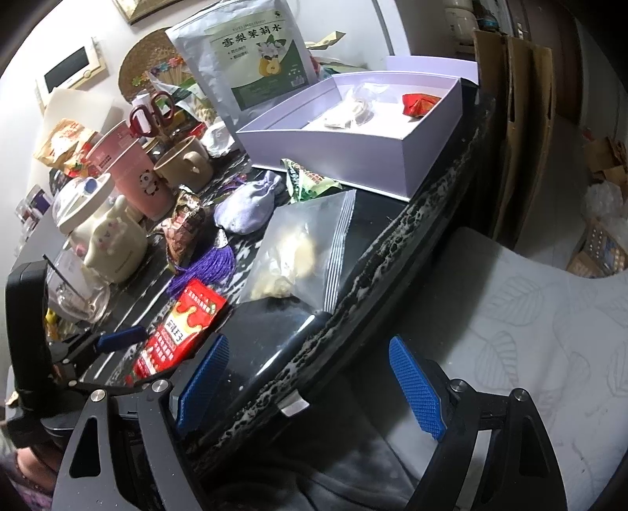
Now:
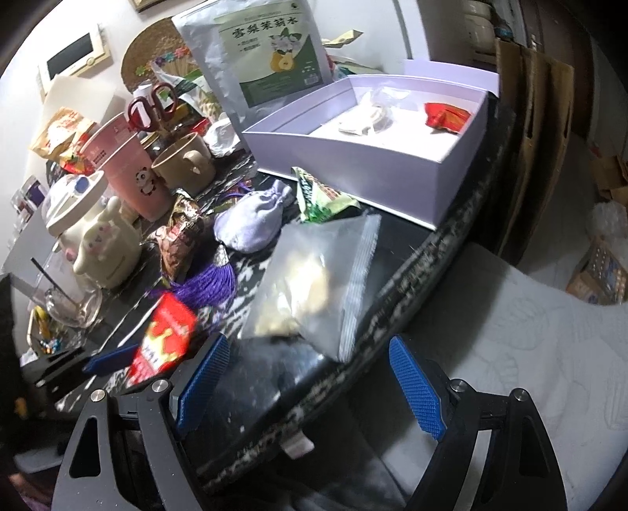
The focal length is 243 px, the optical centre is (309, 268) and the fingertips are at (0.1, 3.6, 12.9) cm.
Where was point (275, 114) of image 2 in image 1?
[265, 114]
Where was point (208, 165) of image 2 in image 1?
[206, 165]
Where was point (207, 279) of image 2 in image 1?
[209, 260]
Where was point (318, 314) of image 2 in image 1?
[306, 277]
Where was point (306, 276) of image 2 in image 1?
[294, 244]
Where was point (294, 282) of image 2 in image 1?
[284, 249]
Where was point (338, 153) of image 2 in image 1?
[322, 142]
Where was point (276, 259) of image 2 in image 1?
[268, 233]
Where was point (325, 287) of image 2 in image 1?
[311, 253]
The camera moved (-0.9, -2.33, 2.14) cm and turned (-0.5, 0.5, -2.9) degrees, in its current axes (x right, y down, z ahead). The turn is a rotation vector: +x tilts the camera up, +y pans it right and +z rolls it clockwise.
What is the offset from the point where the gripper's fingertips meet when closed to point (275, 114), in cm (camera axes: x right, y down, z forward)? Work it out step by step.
In image 1: (265, 114)
Lens distortion: too large to triangulate
Estimated depth ≈ 25.4 cm
Right of the camera ≈ -4.1 cm
Down from the camera ≈ -19.0 cm
Offset = (right, down, depth) - fingertips = (-4.1, -19.0, 25.4) - (0.1, 3.6, 12.9) = (-4.2, -22.6, 12.5) cm
Between the fingers? no
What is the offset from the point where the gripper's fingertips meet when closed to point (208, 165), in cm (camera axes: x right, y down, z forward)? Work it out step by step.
In image 1: (206, 165)
Lens distortion: too large to triangulate
Estimated depth ≈ 27.4 cm
Right of the camera ≈ -13.1 cm
Down from the camera ≈ -13.3 cm
Offset = (right, down, depth) - fingertips = (-13.1, -13.3, 27.4) - (0.1, 3.6, 12.9) = (-13.2, -16.9, 14.5) cm
Between the fingers? no
